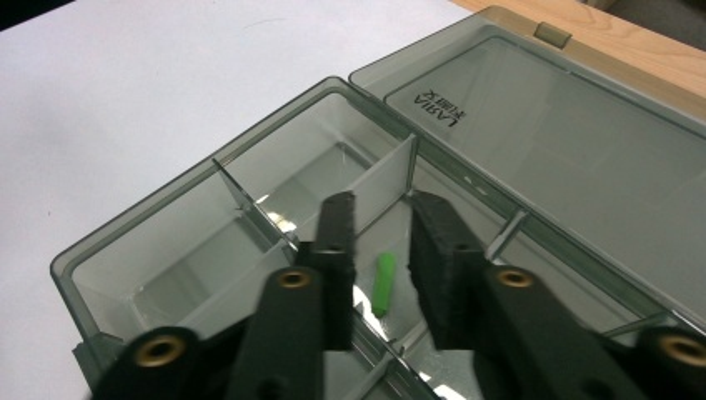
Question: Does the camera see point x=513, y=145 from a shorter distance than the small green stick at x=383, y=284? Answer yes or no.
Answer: No.

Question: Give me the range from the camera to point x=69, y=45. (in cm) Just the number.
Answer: 25.3

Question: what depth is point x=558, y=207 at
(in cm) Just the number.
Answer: 16.5

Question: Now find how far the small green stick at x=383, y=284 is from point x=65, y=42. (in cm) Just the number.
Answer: 28.1

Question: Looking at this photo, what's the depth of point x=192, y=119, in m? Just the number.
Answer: 0.209

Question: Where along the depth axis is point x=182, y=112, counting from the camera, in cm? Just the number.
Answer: 21.3

